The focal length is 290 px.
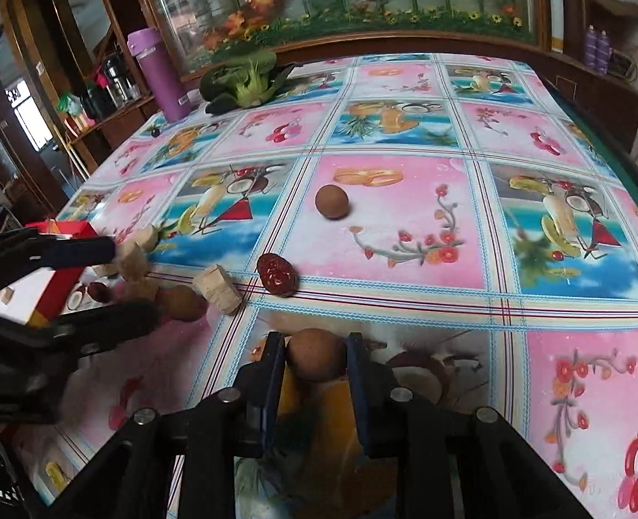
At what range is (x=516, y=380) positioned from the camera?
3.96 inches

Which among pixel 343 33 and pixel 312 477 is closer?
pixel 312 477

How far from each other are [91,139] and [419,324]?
2355mm

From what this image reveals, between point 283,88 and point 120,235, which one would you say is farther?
point 283,88

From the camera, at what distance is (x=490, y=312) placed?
0.126 metres

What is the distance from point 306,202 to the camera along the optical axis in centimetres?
20.7

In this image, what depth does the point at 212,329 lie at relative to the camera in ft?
0.501

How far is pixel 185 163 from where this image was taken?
308 millimetres

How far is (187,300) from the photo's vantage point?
0.151 m

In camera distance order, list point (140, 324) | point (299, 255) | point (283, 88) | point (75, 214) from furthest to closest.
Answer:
point (283, 88)
point (75, 214)
point (299, 255)
point (140, 324)

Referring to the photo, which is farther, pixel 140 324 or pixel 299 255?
pixel 299 255

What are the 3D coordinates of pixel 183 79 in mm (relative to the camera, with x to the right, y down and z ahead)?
(-688, -927, 1144)

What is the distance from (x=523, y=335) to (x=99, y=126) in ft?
6.520

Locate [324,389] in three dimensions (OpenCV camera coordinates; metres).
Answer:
(0.002, 0.058, 0.120)

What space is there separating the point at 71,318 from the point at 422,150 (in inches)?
10.41

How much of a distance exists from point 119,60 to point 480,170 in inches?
79.81

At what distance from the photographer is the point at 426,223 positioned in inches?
6.79

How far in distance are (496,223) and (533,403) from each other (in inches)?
4.51

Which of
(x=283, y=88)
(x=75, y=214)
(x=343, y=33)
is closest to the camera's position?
(x=75, y=214)

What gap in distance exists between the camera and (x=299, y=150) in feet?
0.854

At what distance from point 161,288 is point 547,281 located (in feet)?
0.815

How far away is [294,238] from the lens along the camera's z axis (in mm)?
186

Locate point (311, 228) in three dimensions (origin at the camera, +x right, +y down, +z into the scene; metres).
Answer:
(-0.005, -0.020, 0.189)
